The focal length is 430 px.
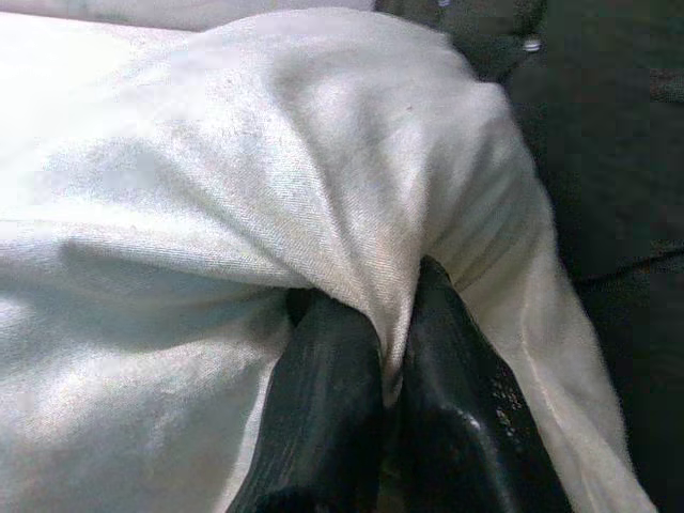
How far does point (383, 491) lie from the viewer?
0.230 feet

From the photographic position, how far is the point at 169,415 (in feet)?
0.252

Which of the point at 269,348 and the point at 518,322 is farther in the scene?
the point at 518,322

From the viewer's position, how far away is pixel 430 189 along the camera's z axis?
0.298 feet

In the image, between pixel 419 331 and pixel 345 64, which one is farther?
pixel 345 64

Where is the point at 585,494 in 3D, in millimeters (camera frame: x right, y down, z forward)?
(52, 52, 93)

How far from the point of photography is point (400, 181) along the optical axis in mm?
85

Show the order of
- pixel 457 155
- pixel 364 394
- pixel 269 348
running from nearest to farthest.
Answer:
pixel 364 394, pixel 269 348, pixel 457 155

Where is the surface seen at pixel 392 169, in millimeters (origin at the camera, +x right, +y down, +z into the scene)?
(10, -17, 87)

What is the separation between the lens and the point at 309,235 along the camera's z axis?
7.3 centimetres

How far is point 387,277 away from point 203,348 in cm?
3.8

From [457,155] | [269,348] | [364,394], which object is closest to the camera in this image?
[364,394]

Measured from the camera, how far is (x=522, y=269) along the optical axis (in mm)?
131

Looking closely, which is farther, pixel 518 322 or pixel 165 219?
pixel 518 322

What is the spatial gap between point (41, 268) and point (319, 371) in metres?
0.050

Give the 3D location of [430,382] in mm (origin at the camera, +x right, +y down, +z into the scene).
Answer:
(12, 18, 62)

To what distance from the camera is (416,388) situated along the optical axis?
6.3cm

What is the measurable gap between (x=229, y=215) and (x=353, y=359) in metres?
0.032

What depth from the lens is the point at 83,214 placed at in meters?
0.077

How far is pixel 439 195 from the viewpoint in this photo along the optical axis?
94 mm

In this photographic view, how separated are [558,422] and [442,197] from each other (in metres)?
0.062

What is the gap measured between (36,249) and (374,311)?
57 mm

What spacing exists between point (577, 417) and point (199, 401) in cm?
9.1
